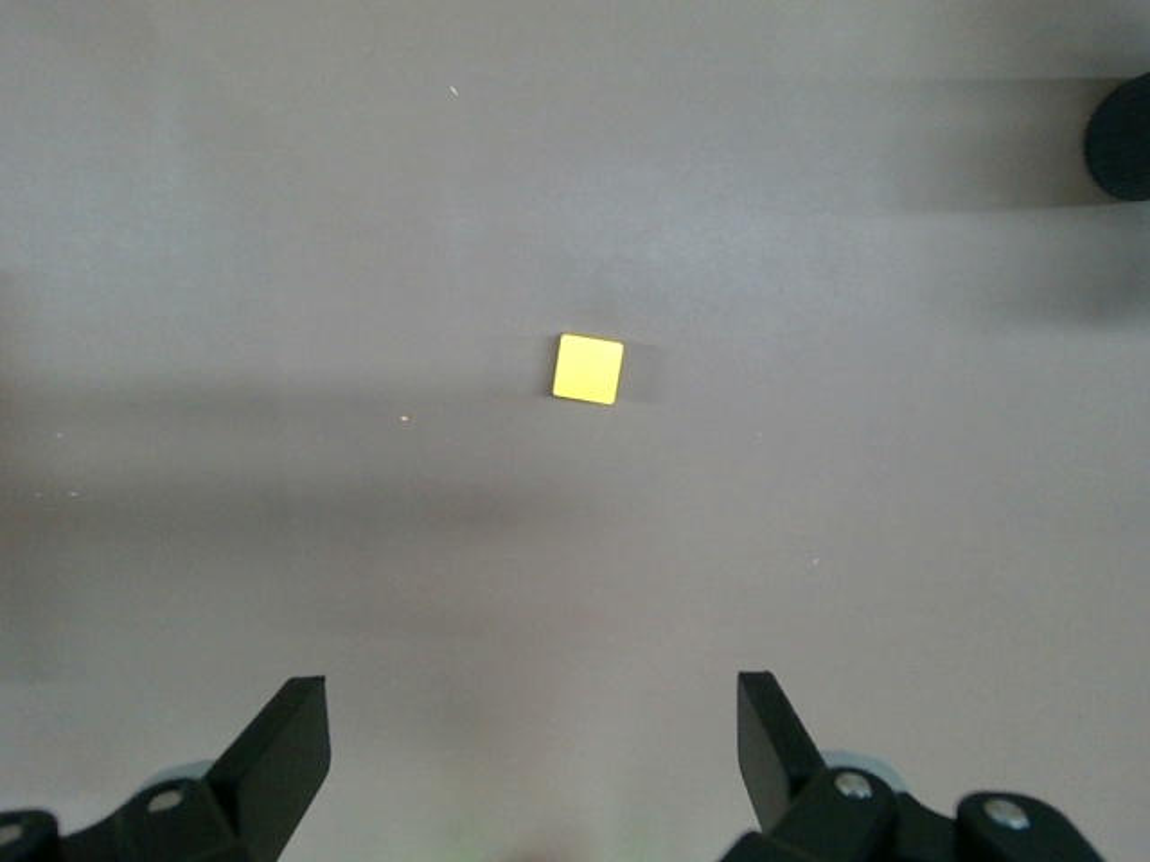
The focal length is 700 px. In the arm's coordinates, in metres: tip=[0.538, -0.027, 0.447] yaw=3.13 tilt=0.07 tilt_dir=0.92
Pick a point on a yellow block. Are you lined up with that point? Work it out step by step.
Yellow block: at (588, 367)
Spot straight below the gripper: (582, 415)
Error right in the picture ~ 0.006 m
Error up in the picture ~ 0.045 m
Picture right, in the arm's axes = (cos(yaw), sin(yaw)) = (cos(3.13), sin(3.13)) = (-1.000, 0.012)
Picture up, in the arm's axes = (-sin(yaw), cos(yaw)) = (-0.012, -1.000)
Move = error right * picture right + error up * picture up = 0.006 * (-1.000, 0.012) + 0.045 * (-0.012, -1.000) = (-0.007, -0.045) m
New position = tip + move = (0.538, -0.027) + (-0.007, -0.045) = (0.531, -0.072) m
Length of the move = sqrt((-0.007)**2 + (-0.045)**2) = 0.046 m
Lined up (within 0.02 m)? 0.046 >= 0.02, so no
